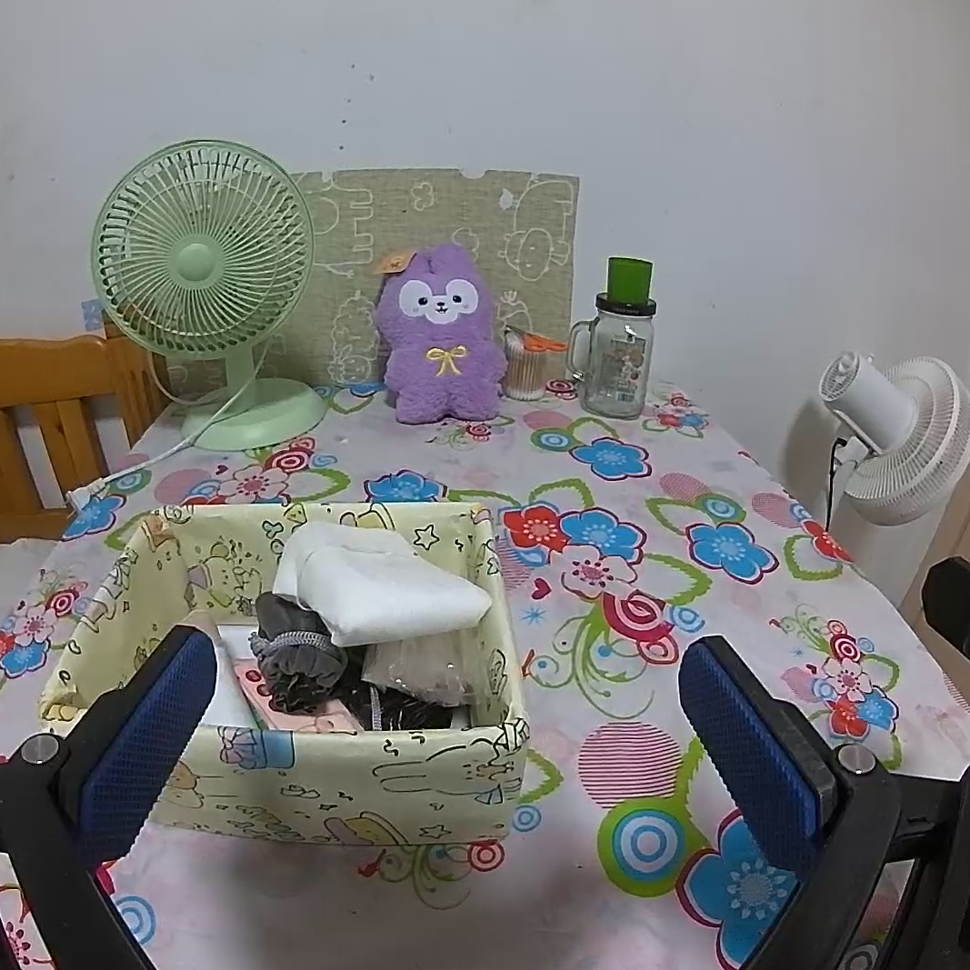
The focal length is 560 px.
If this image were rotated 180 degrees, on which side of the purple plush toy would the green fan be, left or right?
Right
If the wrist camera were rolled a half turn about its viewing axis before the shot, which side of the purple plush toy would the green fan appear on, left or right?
Right
